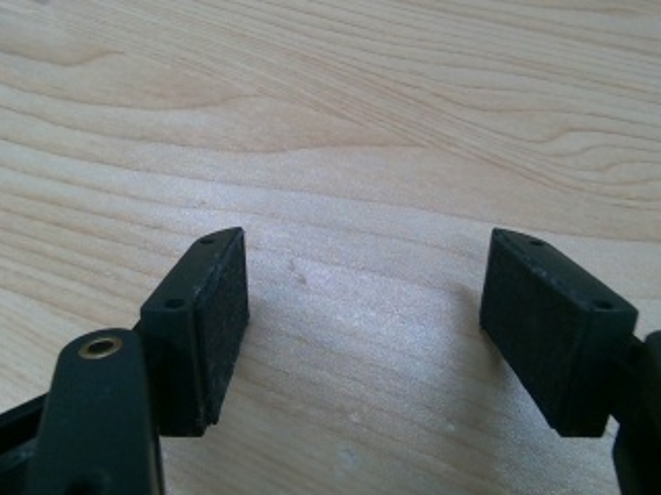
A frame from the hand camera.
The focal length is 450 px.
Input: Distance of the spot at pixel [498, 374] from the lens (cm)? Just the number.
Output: 10.5
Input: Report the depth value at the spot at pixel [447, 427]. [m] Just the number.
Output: 0.100
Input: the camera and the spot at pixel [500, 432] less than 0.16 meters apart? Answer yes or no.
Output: Yes
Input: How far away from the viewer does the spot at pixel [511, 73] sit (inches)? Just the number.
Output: 5.9
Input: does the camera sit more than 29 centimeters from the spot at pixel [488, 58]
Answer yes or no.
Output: No
